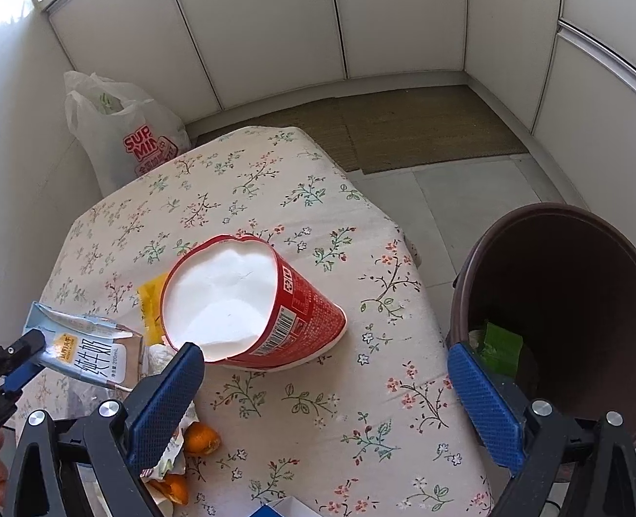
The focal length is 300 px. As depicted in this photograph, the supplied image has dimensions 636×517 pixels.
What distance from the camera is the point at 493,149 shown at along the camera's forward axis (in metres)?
0.67

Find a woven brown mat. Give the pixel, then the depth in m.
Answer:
(425, 134), 0.732 m

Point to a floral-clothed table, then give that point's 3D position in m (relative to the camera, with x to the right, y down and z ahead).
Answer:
(328,383), at (0.008, 0.097, 0.220)

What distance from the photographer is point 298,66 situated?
0.75 m

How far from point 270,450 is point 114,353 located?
15.9cm

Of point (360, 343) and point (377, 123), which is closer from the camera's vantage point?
point (360, 343)

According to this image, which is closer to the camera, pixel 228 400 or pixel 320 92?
pixel 228 400

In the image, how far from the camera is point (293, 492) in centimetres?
17.7

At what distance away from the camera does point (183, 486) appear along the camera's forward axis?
0.576 feet

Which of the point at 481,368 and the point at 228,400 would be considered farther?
the point at 228,400

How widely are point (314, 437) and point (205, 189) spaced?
0.32 m

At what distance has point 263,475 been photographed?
0.616 feet

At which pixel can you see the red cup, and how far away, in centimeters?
(255, 305), 17.5 centimeters

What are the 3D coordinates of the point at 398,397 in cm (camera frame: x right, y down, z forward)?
(6.0, 10.4, 20.4)

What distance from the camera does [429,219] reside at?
0.59m

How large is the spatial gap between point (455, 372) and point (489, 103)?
0.99 m

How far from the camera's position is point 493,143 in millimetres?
680

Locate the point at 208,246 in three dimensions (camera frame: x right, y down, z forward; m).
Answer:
(-0.079, -0.009, 0.206)

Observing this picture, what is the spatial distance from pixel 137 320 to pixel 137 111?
62.3 centimetres

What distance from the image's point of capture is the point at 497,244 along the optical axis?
233mm
